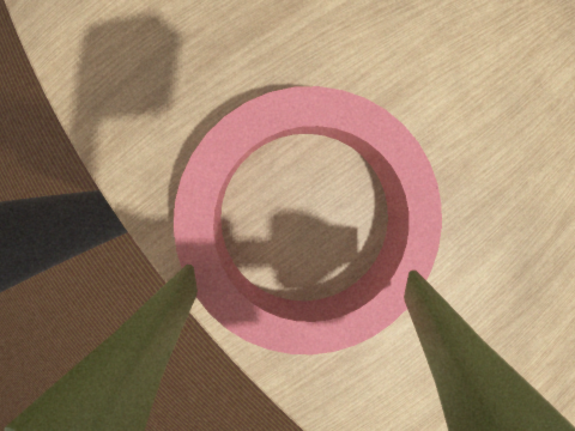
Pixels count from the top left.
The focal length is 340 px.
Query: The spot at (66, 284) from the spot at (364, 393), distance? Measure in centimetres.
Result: 110.9 cm.
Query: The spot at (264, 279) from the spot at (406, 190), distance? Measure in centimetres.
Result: 7.3 cm.
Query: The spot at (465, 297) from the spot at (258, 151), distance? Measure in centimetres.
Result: 13.1 cm.
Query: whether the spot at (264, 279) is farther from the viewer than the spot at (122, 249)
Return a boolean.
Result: False
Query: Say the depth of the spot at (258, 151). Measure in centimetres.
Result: 14.5 cm.
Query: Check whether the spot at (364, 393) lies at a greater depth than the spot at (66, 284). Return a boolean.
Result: False
